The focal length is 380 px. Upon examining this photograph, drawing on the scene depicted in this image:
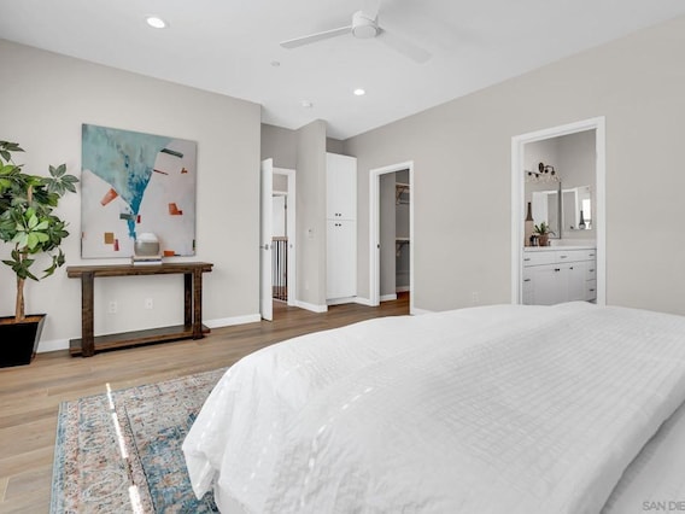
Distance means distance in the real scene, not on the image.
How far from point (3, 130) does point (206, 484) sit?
3.55m

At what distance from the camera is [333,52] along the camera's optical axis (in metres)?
3.30

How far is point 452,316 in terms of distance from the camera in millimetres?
1486

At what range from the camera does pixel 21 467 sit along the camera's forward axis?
1645 millimetres

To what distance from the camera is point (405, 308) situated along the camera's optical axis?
5476 millimetres

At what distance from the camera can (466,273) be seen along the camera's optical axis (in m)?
4.25

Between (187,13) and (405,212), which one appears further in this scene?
(405,212)

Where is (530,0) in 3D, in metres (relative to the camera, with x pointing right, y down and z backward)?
(1.29, -1.76, -2.57)

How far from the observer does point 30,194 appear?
2.99 metres

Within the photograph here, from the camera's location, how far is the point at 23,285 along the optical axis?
3.03m

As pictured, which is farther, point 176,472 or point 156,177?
point 156,177

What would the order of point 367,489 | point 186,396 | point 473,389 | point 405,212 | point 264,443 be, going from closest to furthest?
point 367,489, point 473,389, point 264,443, point 186,396, point 405,212

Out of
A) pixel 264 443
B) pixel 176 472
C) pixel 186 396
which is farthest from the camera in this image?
pixel 186 396

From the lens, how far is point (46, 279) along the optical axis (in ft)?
10.9

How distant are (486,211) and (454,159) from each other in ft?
2.50

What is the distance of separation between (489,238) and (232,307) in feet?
9.70

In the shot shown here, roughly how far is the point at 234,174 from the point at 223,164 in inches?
6.1

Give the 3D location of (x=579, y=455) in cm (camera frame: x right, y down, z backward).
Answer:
(36, 30, -56)

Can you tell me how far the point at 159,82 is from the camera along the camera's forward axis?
386 cm

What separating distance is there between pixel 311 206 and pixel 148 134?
2218mm

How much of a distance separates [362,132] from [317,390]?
5.26 meters

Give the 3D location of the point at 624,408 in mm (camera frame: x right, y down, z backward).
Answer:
(524, 281, -694)
